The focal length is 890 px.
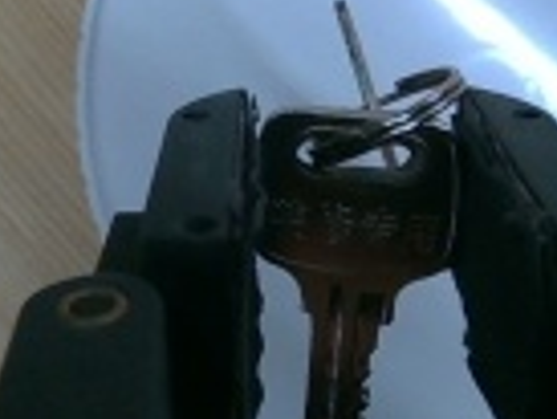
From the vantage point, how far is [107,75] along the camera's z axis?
185 mm

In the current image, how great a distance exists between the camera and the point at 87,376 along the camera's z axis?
64 mm

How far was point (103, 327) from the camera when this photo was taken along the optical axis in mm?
70

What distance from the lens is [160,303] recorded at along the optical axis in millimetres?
73

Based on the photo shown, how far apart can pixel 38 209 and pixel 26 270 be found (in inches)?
0.56

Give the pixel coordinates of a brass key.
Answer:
[351,237]

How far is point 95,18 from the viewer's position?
0.599 feet

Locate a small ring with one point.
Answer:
(404,111)

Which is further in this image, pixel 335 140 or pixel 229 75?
pixel 229 75

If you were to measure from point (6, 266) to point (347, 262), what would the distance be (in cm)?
12.3

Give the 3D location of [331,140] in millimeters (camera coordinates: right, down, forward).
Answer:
(6, -8, 103)

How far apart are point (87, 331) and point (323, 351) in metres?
0.043

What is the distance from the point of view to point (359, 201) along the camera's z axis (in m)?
0.101

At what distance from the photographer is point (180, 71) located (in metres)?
0.185

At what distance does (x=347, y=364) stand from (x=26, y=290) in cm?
11.6

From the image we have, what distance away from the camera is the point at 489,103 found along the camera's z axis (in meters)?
0.103

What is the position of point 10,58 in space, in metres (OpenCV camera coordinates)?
(-0.061, -0.034, 0.198)
